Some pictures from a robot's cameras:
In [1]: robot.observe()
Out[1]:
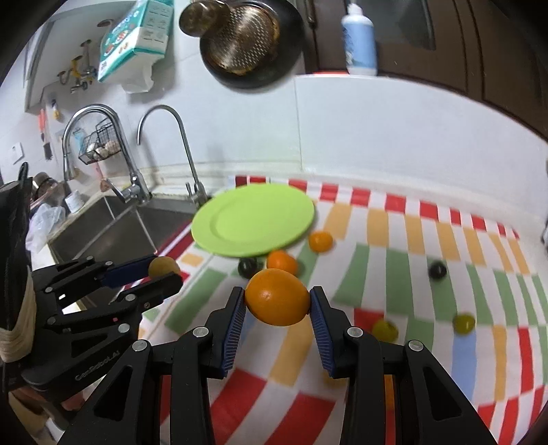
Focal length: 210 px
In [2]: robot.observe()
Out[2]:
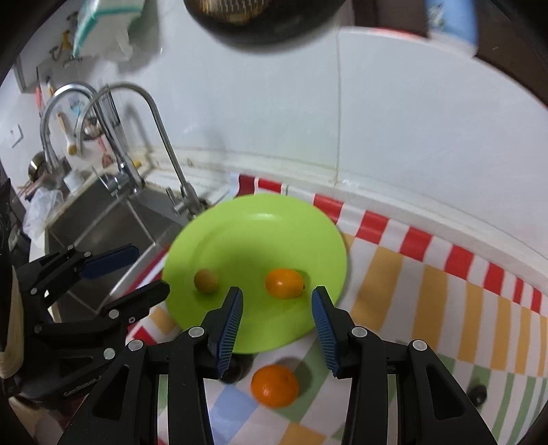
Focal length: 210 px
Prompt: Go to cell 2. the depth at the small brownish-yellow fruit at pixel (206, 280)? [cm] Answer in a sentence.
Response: The depth is 21.1 centimeters.

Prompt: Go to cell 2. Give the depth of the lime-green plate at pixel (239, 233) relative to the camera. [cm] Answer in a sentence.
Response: That's 27.7 centimeters.

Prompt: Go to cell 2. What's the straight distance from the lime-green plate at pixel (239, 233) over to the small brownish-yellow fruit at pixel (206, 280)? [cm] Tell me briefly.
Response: Around 8.7 centimeters, point to point.

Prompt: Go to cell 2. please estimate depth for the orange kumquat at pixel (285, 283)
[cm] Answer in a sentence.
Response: It's about 19.3 centimeters away.

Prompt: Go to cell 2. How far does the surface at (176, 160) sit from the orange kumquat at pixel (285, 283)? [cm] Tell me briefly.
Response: About 23.9 centimeters, straight-line.

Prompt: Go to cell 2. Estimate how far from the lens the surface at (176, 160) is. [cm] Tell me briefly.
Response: 27.8 centimeters.

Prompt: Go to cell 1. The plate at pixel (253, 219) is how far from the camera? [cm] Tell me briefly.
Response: Somewhere near 37.0 centimeters.

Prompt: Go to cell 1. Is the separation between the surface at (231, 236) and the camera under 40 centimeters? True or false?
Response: True

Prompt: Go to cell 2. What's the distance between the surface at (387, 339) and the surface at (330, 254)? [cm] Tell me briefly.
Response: Roughly 11.2 centimeters in a straight line.

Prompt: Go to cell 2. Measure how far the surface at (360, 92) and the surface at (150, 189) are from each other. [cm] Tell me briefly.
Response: Looks like 49.0 centimeters.

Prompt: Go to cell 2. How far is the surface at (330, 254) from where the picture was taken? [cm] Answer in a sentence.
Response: The depth is 22.7 centimeters.

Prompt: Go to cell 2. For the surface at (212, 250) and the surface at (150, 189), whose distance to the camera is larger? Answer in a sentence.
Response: The surface at (150, 189) is further away.

